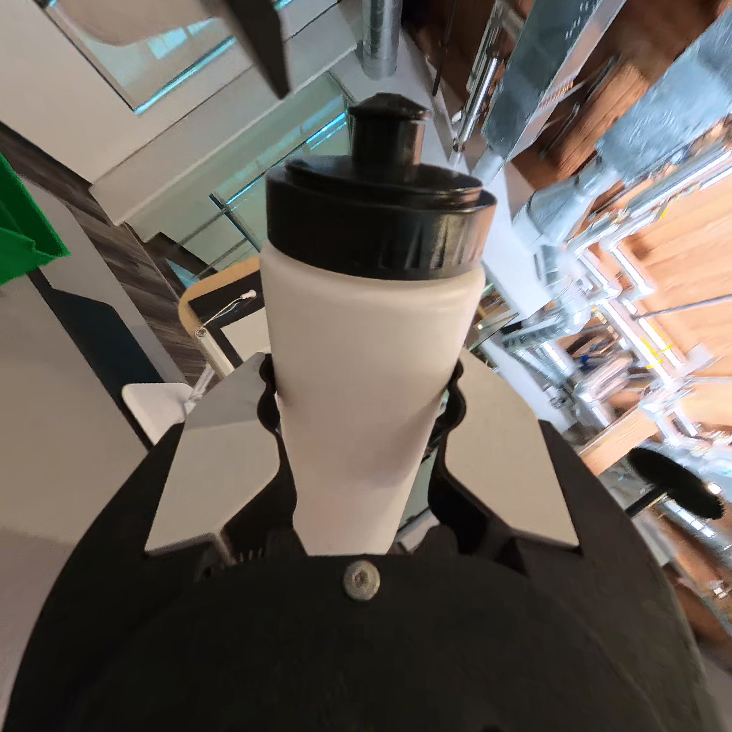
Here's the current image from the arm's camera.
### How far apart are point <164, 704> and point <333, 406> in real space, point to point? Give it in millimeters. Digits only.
66

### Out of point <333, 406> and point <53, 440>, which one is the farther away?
point <53, 440>

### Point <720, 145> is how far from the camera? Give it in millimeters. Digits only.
1332

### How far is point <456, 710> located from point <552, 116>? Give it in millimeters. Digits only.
3403

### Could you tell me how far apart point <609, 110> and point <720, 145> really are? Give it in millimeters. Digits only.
1216

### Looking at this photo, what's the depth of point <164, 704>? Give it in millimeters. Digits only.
38

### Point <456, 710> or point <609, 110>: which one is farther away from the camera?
point <609, 110>

